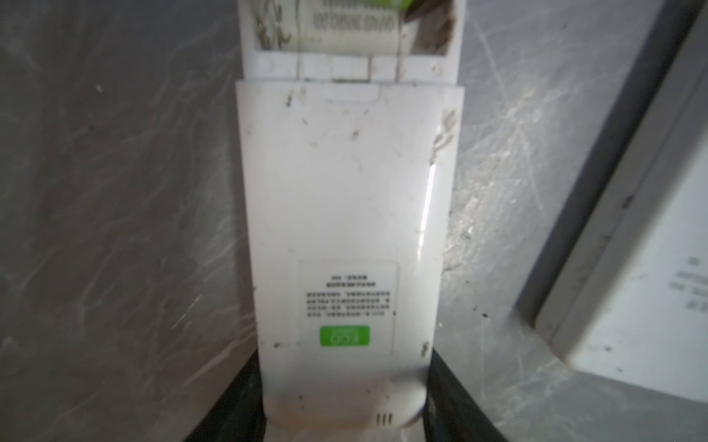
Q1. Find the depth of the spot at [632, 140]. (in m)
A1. 0.072 m.

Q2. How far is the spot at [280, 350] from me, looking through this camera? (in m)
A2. 0.075 m.

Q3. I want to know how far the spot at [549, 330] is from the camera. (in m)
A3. 0.086 m.

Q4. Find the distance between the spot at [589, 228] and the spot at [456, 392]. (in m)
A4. 0.065 m.

